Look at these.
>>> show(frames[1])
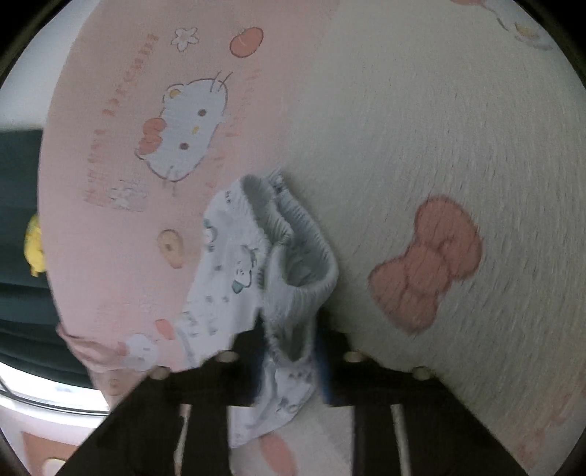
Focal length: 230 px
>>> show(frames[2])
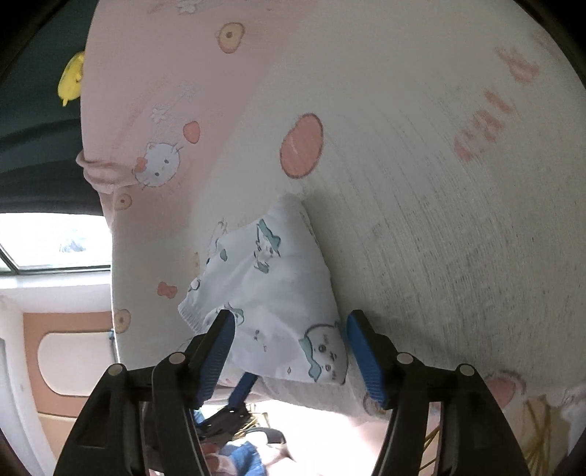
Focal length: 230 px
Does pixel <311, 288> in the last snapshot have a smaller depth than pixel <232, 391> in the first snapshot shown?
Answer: No
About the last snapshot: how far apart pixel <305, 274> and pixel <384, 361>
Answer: About 7.1 centimetres
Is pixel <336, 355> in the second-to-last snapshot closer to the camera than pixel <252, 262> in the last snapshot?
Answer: Yes
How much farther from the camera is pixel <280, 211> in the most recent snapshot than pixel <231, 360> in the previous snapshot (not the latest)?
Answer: 7.3 centimetres
